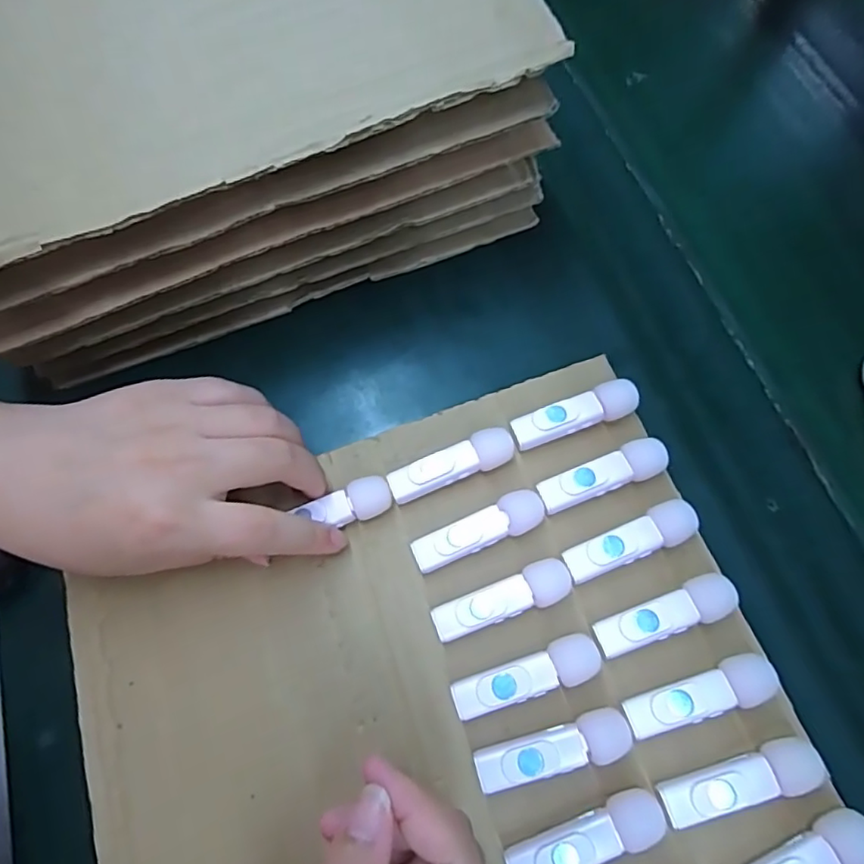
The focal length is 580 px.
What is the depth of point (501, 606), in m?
0.262
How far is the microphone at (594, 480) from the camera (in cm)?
28.5
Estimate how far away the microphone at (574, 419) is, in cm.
29.6
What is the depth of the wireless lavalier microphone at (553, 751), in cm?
24.2
